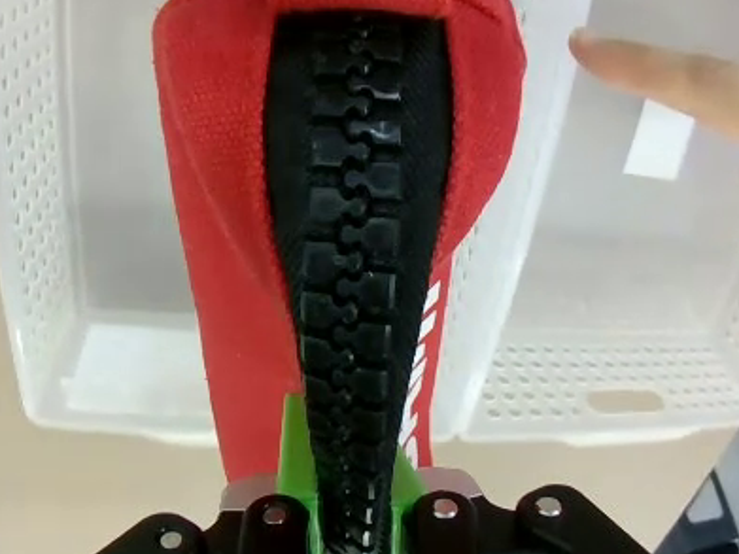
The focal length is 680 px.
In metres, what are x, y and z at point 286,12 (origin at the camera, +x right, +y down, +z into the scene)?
(-0.012, -0.038, 0.094)

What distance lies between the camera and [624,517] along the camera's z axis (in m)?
0.538

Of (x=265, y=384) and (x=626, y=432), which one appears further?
(x=626, y=432)

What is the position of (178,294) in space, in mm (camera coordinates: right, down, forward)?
(-102, 10, 358)

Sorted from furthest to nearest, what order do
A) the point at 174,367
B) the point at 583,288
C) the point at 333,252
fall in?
the point at 583,288 > the point at 174,367 > the point at 333,252

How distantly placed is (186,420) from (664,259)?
28.4 centimetres

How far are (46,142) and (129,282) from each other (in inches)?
3.76

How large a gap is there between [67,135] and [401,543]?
0.264 m

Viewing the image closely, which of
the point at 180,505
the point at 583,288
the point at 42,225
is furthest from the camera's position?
the point at 180,505

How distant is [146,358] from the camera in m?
0.345

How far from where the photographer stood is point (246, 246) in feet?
0.325

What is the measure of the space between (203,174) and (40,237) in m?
0.227

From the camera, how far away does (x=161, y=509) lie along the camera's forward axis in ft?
1.500

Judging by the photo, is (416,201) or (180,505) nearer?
(416,201)

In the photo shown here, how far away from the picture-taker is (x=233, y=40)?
93 millimetres

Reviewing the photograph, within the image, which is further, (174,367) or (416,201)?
(174,367)

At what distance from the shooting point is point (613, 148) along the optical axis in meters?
0.339

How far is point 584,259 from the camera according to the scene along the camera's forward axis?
1.237 ft

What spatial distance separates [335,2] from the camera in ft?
0.305

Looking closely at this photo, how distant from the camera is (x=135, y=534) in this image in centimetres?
9.8

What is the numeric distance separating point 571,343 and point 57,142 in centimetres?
30.7

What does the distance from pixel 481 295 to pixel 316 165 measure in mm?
219

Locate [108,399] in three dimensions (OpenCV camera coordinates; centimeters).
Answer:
(-12.7, 6.2, 31.7)
